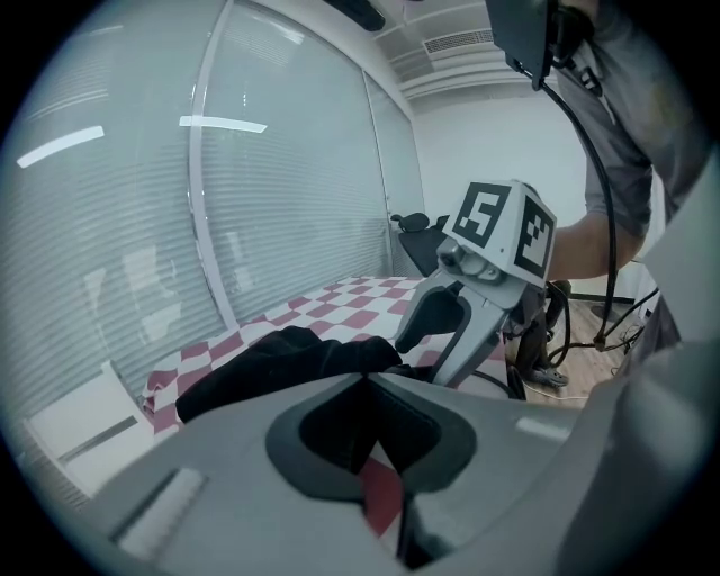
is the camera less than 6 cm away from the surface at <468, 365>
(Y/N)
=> N.
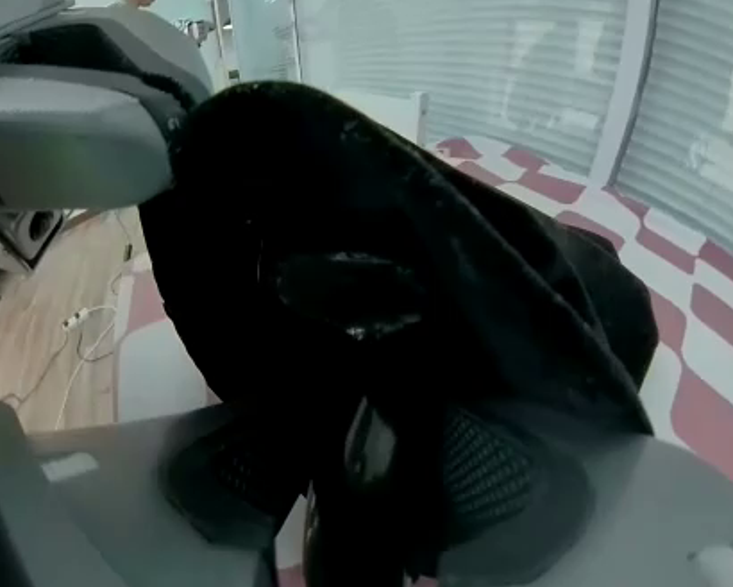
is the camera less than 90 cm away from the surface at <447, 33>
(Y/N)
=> Y.
